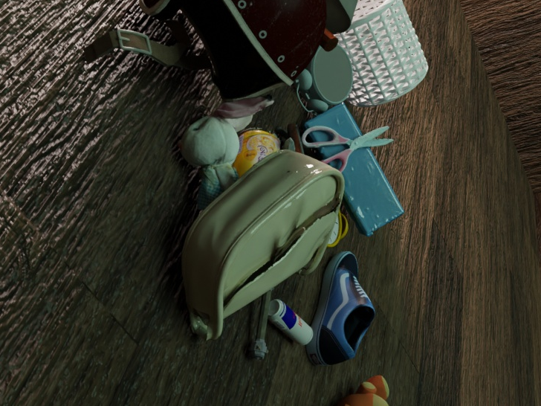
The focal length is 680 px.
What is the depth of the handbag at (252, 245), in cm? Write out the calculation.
Endpoints: (184, 296), (340, 172)
True span ≈ 24.3 cm
Apparent span = √((340 − 184)² + (296 − 172)²) = 199 px
Depth = focal length × true span / apparent span = 680 × 24.3 / 199 = 83.0 cm
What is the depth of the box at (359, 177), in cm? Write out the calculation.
Endpoints: (329, 109), (397, 217)
True span ≈ 23.7 cm
Apparent span = √((397 − 329)² + (217 − 109)²) = 128 px
Depth = focal length × true span / apparent span = 680 × 23.7 / 128 = 125.9 cm
